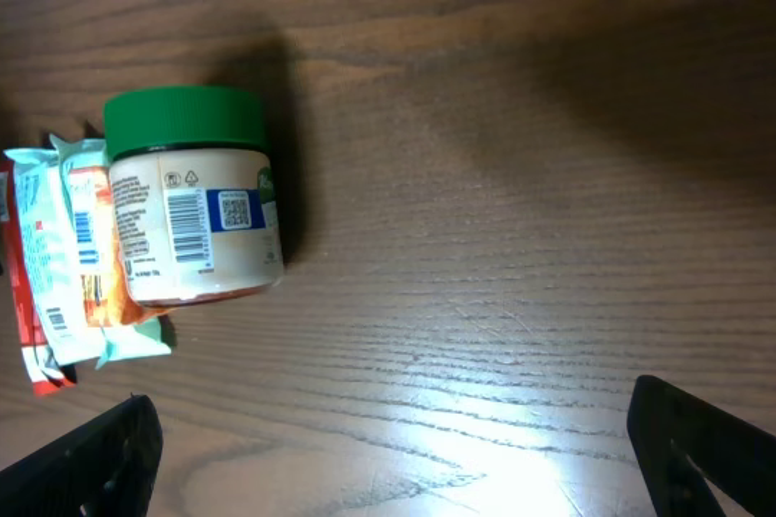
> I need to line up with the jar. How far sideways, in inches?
left by 2.9
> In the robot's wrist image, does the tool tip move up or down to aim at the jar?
up
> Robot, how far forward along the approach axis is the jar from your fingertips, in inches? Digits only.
4.1
